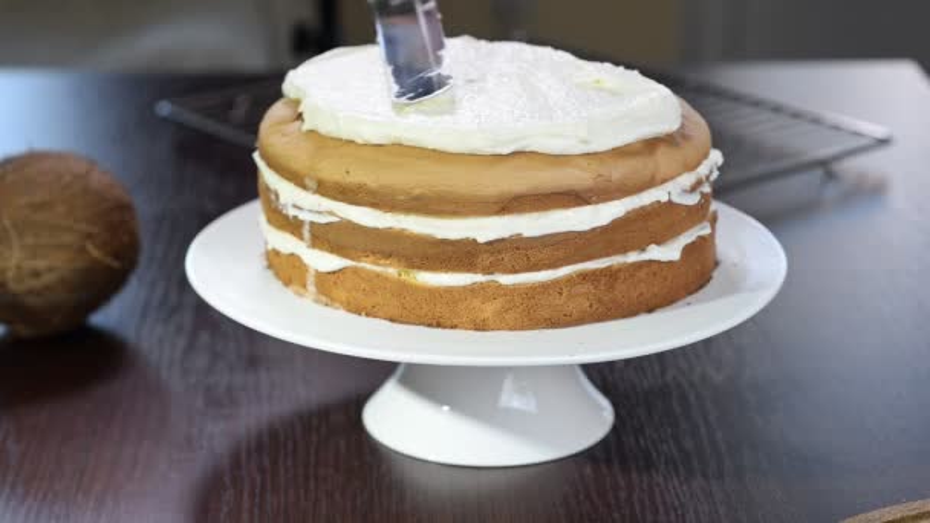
> Which is closer: the layer cake at (488, 188), the wire cooling rack at (725, 113)?
A) the layer cake
B) the wire cooling rack
A
> Which is largest, the white cake stand at (485, 367) or the wire cooling rack at (725, 113)?
A) the wire cooling rack
B) the white cake stand
A
> What's the depth to the white cake stand at (485, 367)?
A) 99.7 cm
B) 46.7 cm
A
> If you measured the layer cake at (488, 188) with a tape, what would you get along its longest side?
A) 20.3 cm
B) 41.5 cm
A
